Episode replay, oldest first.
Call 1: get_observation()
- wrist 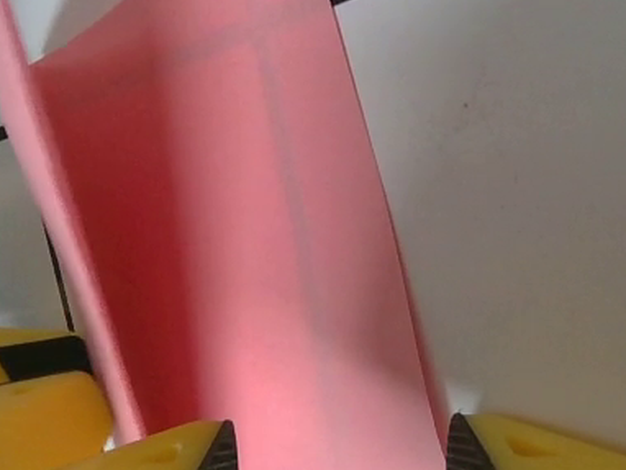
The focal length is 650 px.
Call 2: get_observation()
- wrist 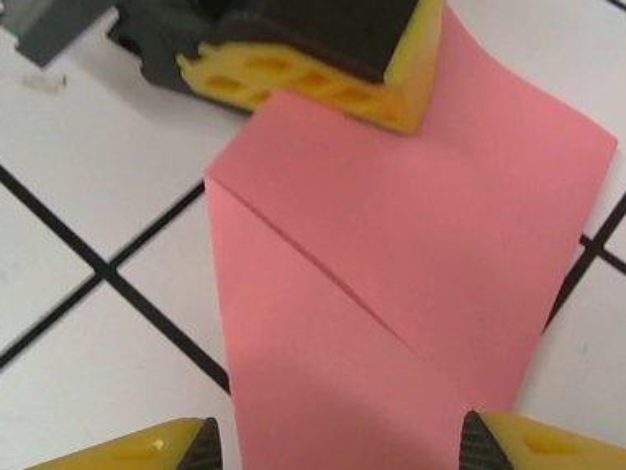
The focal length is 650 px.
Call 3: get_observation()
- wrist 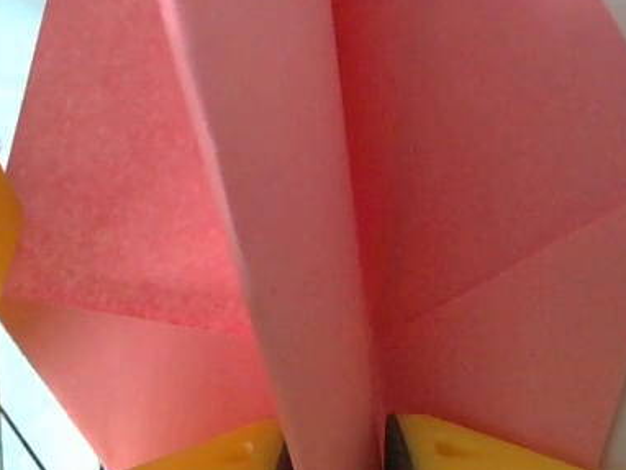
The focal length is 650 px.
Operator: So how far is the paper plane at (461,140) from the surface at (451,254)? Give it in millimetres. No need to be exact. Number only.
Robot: 15
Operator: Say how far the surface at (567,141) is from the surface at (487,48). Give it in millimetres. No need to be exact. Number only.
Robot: 15
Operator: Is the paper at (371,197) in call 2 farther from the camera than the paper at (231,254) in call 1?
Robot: yes
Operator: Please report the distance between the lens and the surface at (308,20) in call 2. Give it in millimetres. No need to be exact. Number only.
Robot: 123
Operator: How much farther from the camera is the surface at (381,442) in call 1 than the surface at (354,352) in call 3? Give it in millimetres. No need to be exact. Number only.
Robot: 24
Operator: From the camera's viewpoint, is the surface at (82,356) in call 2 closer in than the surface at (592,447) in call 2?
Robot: no
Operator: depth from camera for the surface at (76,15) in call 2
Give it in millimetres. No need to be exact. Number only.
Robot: 135
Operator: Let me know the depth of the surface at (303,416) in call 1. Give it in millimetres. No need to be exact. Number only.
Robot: 121
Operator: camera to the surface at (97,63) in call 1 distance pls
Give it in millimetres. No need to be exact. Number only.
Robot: 143
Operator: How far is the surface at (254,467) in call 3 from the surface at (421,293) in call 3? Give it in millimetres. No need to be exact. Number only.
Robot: 33
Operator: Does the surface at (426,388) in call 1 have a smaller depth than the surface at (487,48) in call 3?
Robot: no
